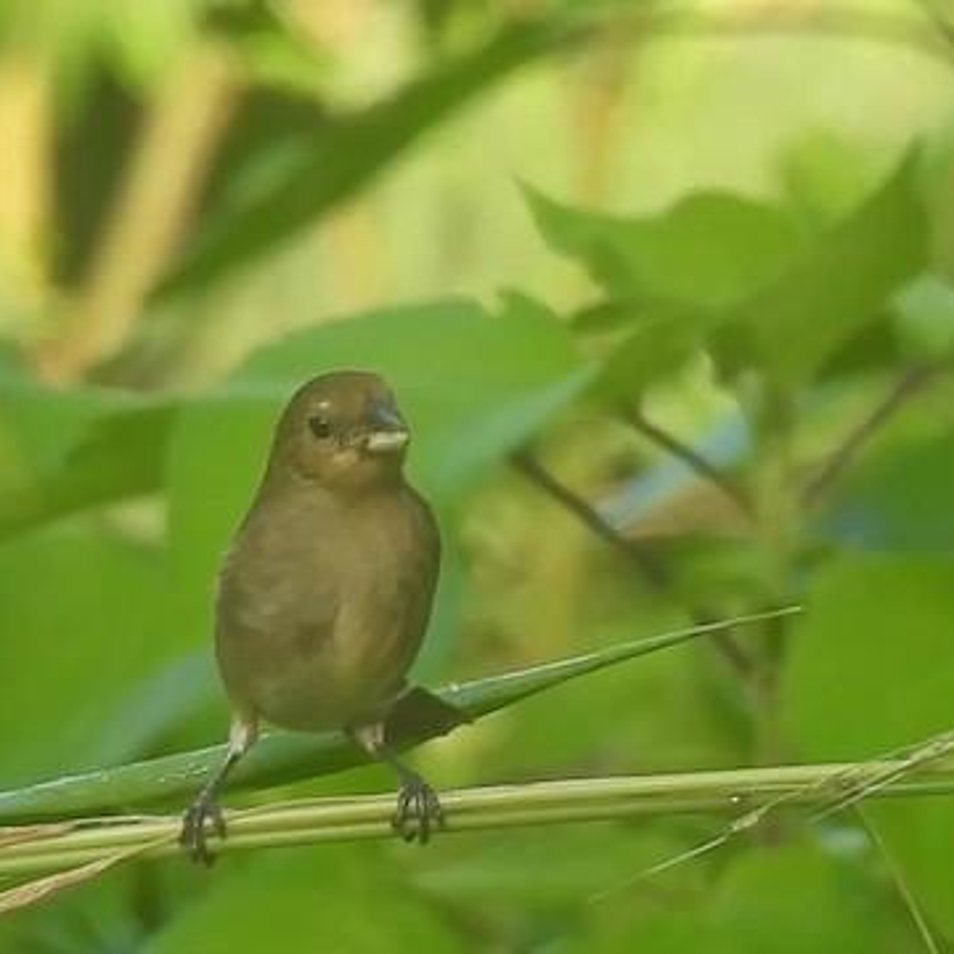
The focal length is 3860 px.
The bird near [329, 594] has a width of 37 mm.
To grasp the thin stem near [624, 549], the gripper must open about 3 mm.
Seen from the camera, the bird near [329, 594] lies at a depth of 669 mm.
